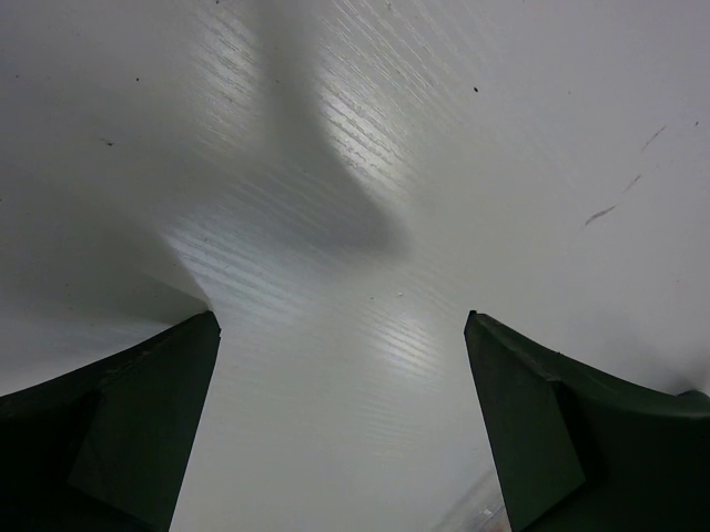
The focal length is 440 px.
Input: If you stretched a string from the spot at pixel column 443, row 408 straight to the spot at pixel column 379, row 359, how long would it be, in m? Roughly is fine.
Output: Roughly 0.08 metres.
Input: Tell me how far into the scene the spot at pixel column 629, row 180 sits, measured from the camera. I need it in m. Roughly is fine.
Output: 0.20 metres from the camera.
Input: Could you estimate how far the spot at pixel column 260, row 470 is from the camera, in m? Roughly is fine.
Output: It's 0.21 metres away.
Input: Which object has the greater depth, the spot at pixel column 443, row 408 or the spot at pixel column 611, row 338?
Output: That would be the spot at pixel column 611, row 338.
